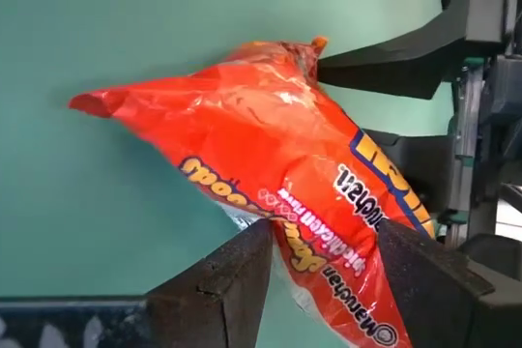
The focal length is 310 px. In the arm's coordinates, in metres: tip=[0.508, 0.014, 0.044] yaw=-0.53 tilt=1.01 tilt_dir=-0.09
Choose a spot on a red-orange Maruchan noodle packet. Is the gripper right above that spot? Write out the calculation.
Red-orange Maruchan noodle packet: pixel (243, 122)
Spot straight below the gripper: (327, 232)
Offset right in the picture ~ -0.029 m
Offset up in the picture ~ 0.035 m
Picture right, in the arm's axes = (cos(yaw), sin(yaw)) = (cos(-0.53), sin(-0.53)) = (0.863, -0.506)
Picture up, in the arm's axes = (-sin(yaw), cos(yaw)) = (0.506, 0.863)
Move = offset right * picture right + offset up * picture up = -0.029 * (0.863, -0.506) + 0.035 * (0.506, 0.863) = (-0.007, 0.045) m
New position = tip + move = (0.508, 0.014) + (-0.007, 0.045) = (0.501, 0.059) m
Length of the move = sqrt((-0.007)**2 + 0.045**2) = 0.046 m
Lined up (within 0.02 m)? 0.046 >= 0.02, so no
